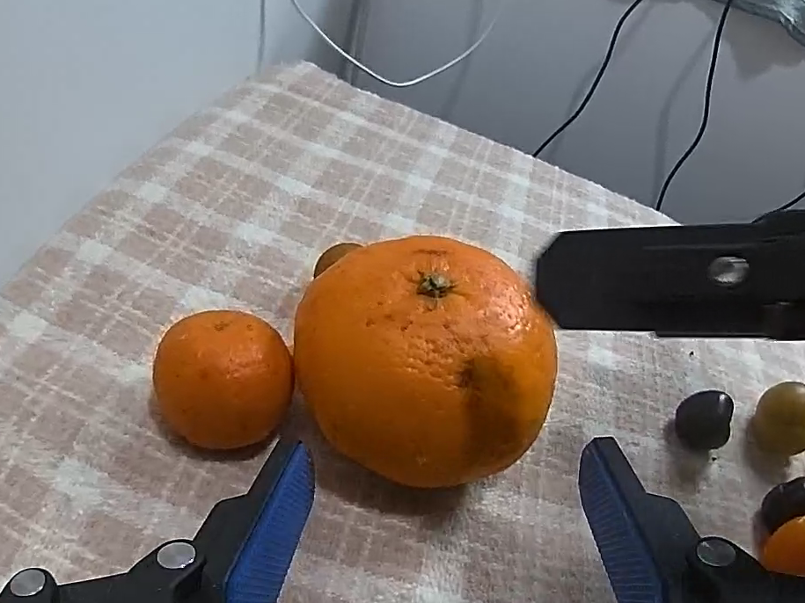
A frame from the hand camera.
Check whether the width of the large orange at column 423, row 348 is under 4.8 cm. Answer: No
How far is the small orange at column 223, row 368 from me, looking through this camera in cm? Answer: ~12.6 cm
